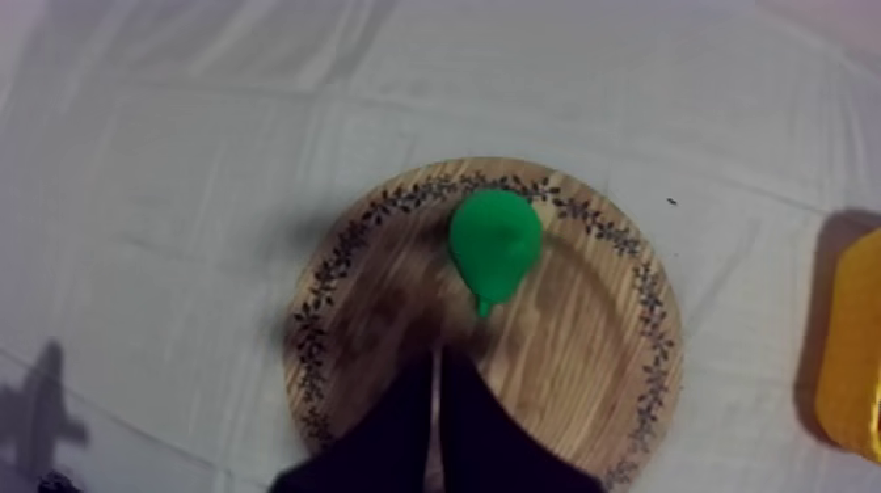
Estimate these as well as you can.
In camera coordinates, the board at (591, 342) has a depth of 37.5 cm.
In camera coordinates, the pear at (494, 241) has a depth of 33.3 cm.
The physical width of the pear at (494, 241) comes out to 6.4 cm.
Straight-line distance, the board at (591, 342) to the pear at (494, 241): 11.7 cm.
